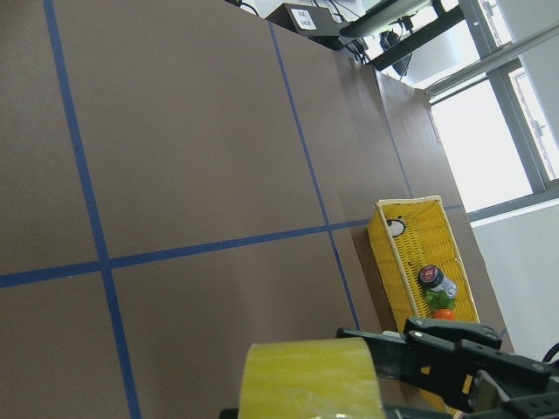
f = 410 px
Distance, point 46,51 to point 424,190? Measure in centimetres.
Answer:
Estimated: 91.5 cm.
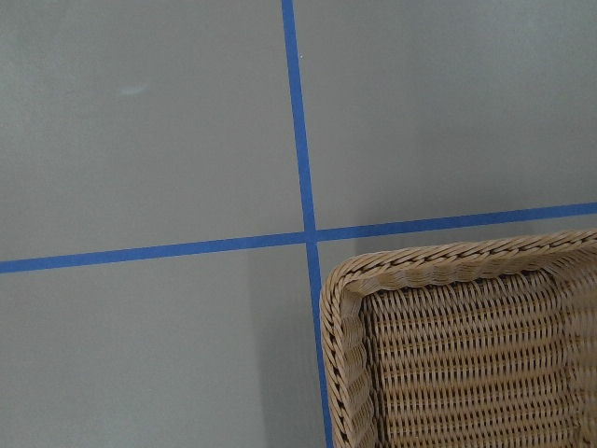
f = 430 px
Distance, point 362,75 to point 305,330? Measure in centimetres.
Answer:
Estimated: 23.2 cm.
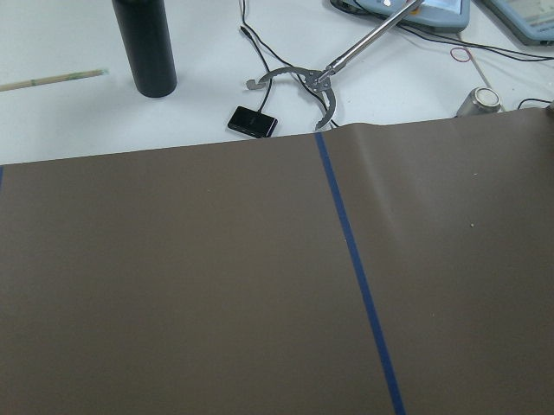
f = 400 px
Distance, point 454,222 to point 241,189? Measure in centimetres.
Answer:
Estimated: 26.9 cm.
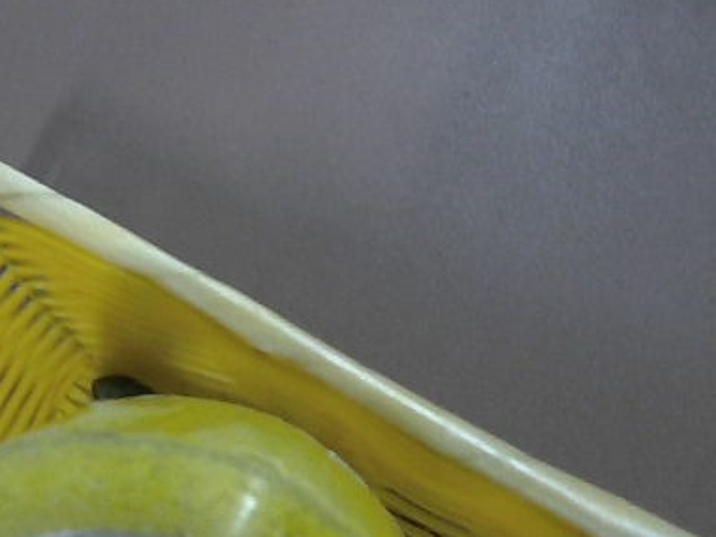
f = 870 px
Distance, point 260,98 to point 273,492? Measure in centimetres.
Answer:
Estimated: 19.2 cm.
